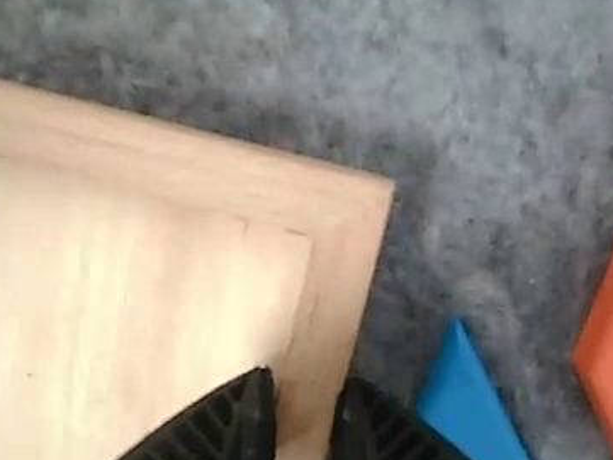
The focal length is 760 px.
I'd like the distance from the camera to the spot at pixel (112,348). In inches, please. Maybe 5.0 inches.
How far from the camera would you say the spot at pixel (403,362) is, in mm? 132 millimeters from the camera.
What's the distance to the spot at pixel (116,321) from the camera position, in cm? 12.6 centimeters from the camera.
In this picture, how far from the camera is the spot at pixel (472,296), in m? Maybe 0.128 meters.
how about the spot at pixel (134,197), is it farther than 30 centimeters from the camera nope
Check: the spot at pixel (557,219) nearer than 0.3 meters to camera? yep
